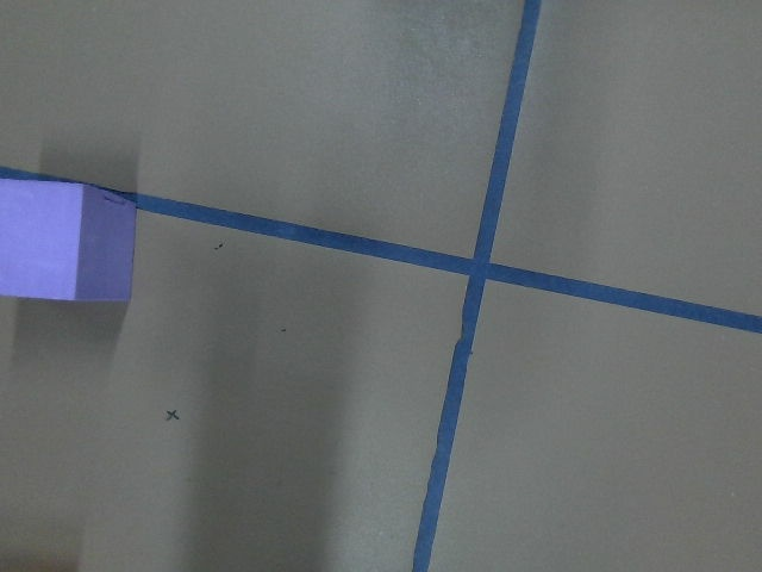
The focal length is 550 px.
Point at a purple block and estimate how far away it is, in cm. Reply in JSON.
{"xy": [67, 232], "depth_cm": 27.8}
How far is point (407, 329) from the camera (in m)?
0.336
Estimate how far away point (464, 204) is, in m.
0.336
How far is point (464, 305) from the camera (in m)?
0.335
